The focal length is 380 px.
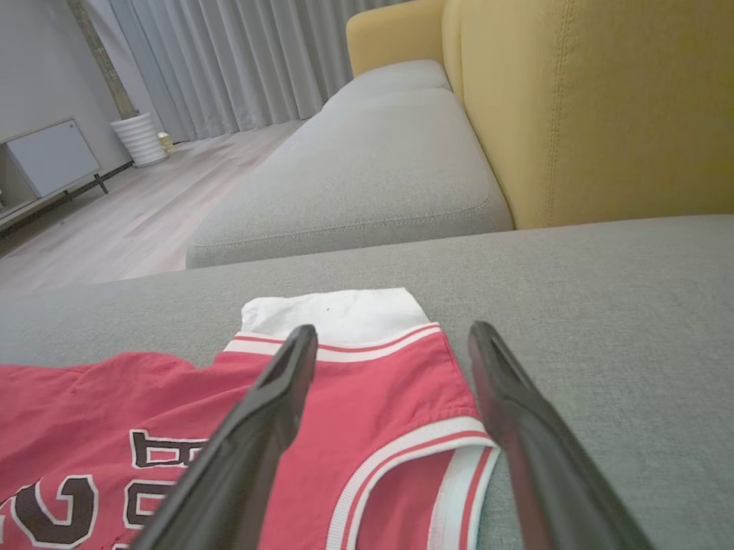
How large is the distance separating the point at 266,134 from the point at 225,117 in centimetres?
71.3

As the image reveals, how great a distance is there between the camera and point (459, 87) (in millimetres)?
1434

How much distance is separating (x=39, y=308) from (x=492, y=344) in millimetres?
596

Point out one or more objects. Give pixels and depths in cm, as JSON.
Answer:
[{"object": "jersey", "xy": [88, 405], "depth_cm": 25.8}, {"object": "wooden floor", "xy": [128, 230], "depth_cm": 191.1}, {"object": "yellow backrest", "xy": [625, 99], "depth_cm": 40.5}]

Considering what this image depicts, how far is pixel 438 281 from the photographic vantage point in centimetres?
32.8

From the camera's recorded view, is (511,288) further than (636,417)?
Yes

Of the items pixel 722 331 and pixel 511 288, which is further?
pixel 511 288

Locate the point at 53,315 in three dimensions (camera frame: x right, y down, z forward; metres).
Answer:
(-0.367, 0.048, 0.448)

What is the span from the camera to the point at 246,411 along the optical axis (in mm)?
77

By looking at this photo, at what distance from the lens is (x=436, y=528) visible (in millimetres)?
157

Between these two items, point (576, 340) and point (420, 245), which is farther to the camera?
point (420, 245)

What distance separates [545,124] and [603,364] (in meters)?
0.349

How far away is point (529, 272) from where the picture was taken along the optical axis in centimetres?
31.7

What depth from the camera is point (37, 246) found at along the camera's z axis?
80.25 inches

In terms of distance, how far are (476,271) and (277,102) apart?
3.819 meters

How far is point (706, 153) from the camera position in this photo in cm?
41.7

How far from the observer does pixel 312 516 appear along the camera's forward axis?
174 mm

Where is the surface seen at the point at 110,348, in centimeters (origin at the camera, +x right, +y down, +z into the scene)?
(-23.2, 6.7, 34.4)
